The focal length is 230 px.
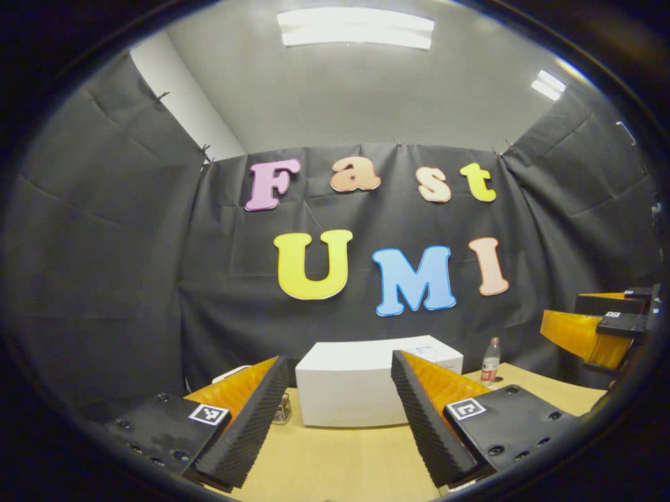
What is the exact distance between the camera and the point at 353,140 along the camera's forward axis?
253.6 cm

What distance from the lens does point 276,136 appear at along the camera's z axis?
8.191 feet

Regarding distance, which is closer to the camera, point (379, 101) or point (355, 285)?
point (355, 285)

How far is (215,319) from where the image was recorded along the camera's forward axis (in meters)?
0.864

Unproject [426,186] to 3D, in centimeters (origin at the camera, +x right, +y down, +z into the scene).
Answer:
(48.4, -39.0, 107.4)

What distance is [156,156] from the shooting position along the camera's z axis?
29.53 inches

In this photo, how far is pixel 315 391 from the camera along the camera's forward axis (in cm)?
46.3

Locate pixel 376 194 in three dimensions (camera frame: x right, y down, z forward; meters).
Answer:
(0.209, -0.321, 1.077)

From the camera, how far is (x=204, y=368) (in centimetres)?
81.1

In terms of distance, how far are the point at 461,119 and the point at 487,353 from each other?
2697mm

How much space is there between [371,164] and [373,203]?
30.0cm

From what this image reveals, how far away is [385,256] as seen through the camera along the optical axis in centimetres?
96.1

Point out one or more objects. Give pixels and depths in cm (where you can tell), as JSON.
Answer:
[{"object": "small glass jar", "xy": [282, 409]}, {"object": "small bottle", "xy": [490, 361], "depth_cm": 56.3}]

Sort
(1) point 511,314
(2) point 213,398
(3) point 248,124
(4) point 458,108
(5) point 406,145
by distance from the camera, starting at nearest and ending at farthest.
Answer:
(2) point 213,398
(1) point 511,314
(5) point 406,145
(4) point 458,108
(3) point 248,124

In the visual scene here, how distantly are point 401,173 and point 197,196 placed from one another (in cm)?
118.1

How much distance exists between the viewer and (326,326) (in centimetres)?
87.1

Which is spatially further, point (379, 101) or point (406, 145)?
point (379, 101)

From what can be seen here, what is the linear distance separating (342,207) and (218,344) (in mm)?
949
